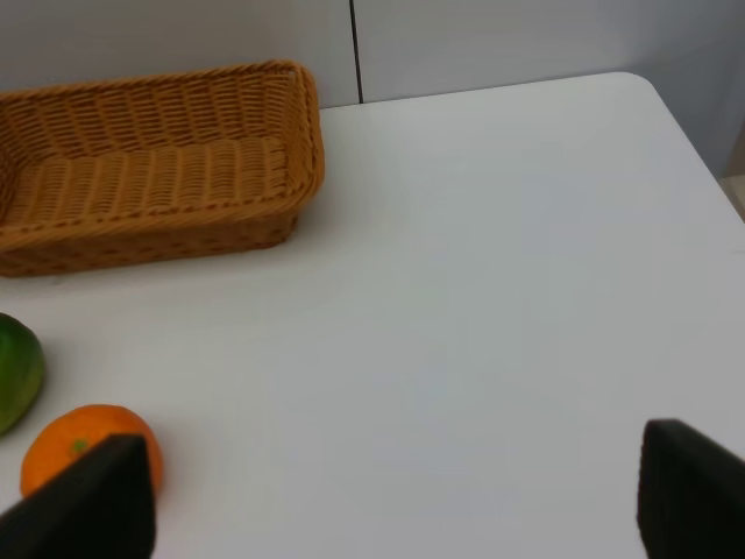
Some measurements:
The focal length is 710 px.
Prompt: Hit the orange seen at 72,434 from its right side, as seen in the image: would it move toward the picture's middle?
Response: No

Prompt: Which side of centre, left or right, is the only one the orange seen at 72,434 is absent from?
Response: Right

